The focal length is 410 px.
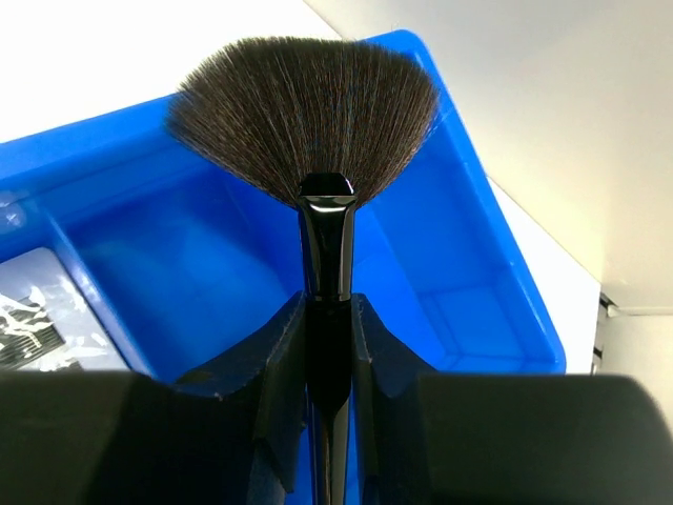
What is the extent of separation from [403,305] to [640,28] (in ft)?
0.644

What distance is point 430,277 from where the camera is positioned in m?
0.262

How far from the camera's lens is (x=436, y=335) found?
283 millimetres

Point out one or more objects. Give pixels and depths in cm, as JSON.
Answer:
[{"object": "fan brush", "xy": [311, 115], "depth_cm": 11.1}]

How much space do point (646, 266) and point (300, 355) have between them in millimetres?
397

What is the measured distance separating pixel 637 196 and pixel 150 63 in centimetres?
33.5

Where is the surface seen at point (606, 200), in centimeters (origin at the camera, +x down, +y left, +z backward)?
(-3.9, -20.5, -32.2)

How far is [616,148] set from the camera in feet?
0.900

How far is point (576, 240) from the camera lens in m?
0.382

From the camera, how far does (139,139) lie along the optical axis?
12.3cm

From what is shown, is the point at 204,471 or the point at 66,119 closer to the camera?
the point at 204,471

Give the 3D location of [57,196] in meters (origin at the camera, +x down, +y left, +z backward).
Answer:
(-0.017, 0.091, -0.128)

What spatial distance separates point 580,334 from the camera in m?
0.395

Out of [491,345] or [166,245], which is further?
[491,345]

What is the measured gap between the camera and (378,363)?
8.3cm

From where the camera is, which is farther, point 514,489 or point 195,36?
point 195,36

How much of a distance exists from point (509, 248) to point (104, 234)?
19.6cm

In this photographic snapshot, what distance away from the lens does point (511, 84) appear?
10.29 inches
